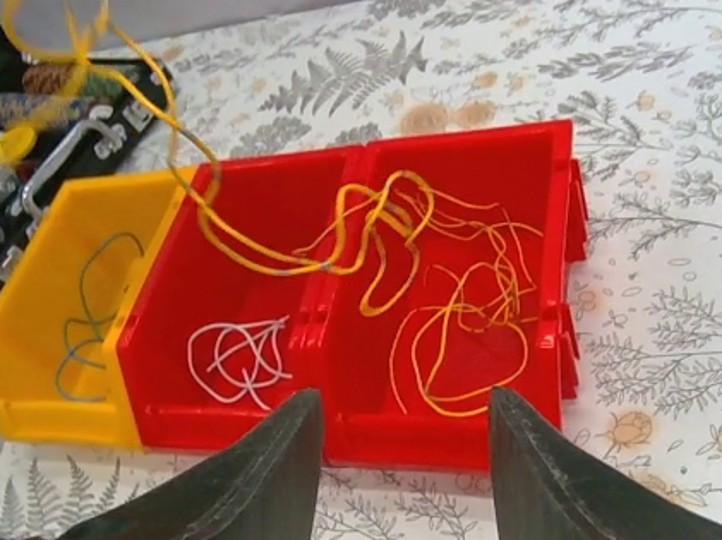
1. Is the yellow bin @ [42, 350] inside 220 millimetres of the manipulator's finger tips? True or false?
false
